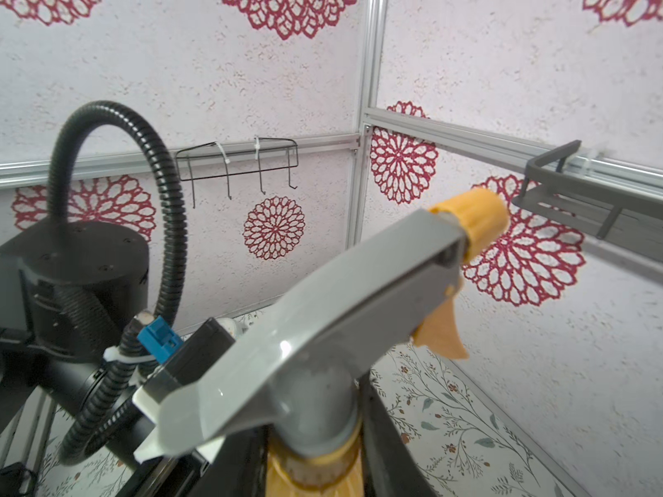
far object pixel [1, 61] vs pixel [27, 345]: Pixel [1, 61]
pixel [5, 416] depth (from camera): 0.149 metres
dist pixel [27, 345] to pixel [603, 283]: 0.585 metres
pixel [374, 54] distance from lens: 0.613 metres
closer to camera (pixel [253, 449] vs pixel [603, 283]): Pixel [253, 449]
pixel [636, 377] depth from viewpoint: 0.393 metres
